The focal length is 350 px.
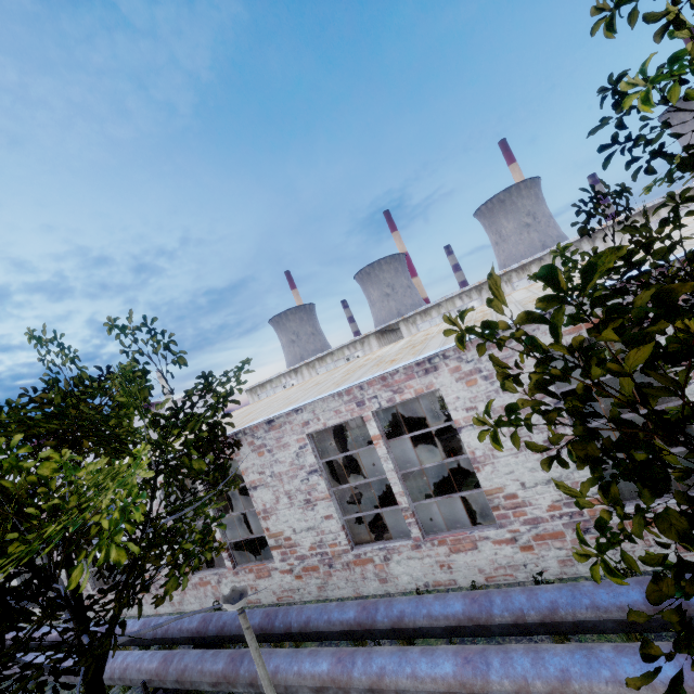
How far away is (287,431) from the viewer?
9.23 m

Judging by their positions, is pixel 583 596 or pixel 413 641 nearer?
pixel 583 596

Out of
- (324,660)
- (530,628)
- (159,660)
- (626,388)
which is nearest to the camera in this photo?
(626,388)

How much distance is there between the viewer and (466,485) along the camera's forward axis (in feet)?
26.8

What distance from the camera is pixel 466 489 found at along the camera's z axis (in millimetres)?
8133

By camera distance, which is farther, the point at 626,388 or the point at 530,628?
the point at 530,628

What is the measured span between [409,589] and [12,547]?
764 cm

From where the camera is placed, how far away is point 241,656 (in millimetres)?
6324

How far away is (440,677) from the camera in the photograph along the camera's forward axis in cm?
454

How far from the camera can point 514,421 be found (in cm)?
187

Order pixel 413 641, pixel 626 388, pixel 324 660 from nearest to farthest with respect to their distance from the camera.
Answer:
pixel 626 388, pixel 324 660, pixel 413 641

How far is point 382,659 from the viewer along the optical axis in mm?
5043

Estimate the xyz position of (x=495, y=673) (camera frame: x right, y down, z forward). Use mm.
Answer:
(1821, 4023, 4270)

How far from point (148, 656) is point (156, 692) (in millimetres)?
666

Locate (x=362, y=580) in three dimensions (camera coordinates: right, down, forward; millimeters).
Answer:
(395, 5877, 8727)

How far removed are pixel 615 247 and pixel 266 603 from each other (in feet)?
40.8

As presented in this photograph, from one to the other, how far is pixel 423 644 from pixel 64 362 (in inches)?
315

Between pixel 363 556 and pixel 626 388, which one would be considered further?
pixel 363 556

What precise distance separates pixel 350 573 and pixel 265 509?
286 cm

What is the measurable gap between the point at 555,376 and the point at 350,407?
7186 millimetres

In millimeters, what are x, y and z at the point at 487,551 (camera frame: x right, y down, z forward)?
(2989, 4351, 7387)

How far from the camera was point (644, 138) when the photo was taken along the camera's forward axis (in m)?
3.08

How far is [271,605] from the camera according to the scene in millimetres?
9969
